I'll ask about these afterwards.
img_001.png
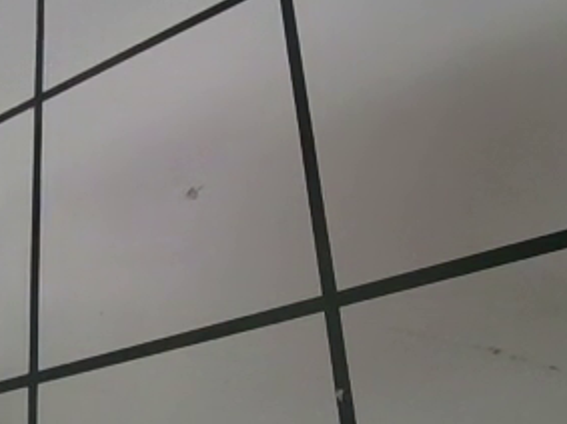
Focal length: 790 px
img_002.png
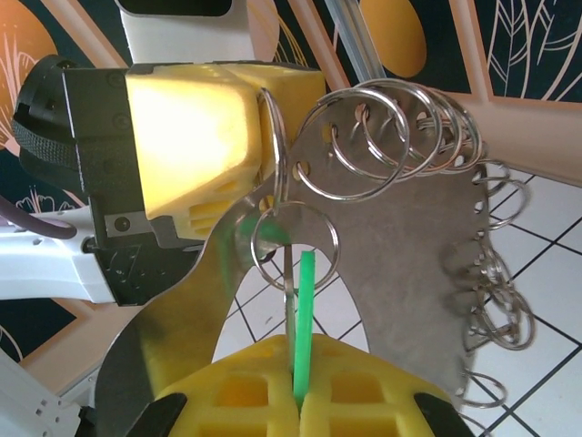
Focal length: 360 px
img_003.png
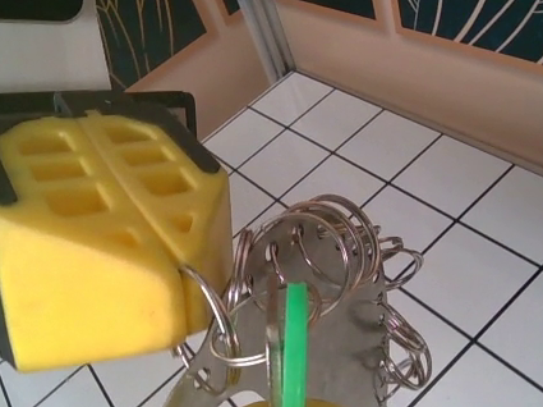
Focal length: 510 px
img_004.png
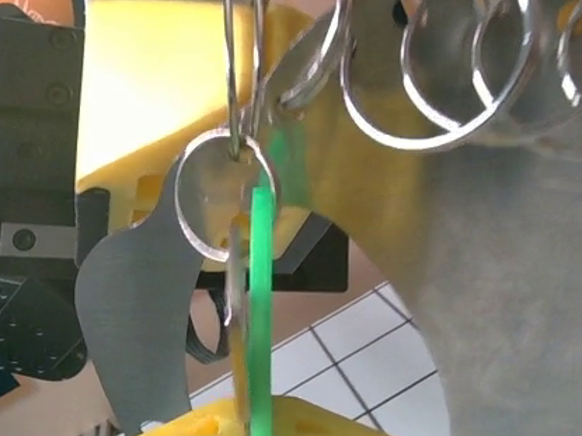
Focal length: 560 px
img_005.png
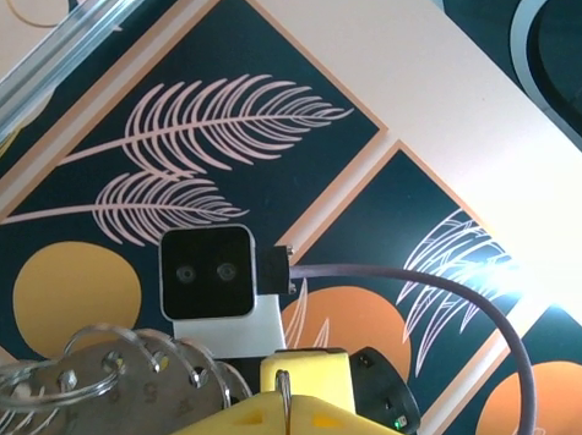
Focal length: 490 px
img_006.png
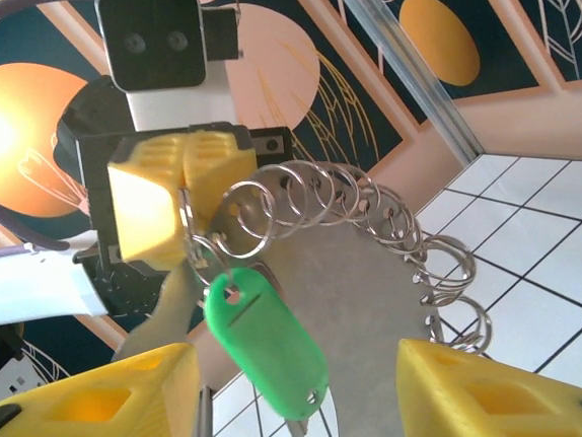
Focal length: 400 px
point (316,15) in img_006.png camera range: 72.4 centimeters
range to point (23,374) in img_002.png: 39.2 centimeters
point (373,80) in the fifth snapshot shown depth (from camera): 76.3 centimeters
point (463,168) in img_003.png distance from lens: 58.5 centimeters
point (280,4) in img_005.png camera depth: 74.9 centimeters
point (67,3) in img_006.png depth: 64.5 centimeters
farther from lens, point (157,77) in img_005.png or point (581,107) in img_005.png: Point (581,107) in img_005.png
